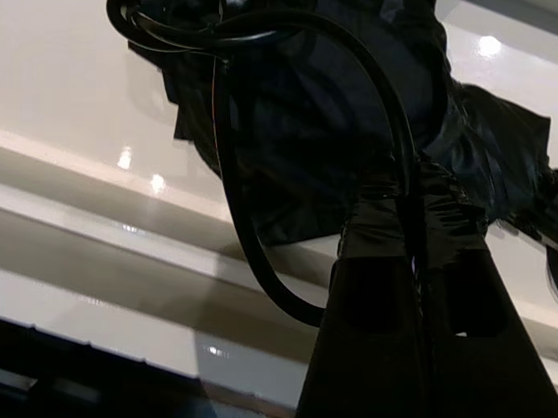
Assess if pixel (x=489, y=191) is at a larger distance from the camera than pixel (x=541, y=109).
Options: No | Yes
No
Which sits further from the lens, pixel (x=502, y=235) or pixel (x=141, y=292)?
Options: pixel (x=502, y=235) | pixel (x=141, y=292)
pixel (x=502, y=235)
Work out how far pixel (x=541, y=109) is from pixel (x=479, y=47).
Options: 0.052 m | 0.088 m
0.052 m
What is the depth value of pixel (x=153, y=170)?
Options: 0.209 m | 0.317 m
0.317 m
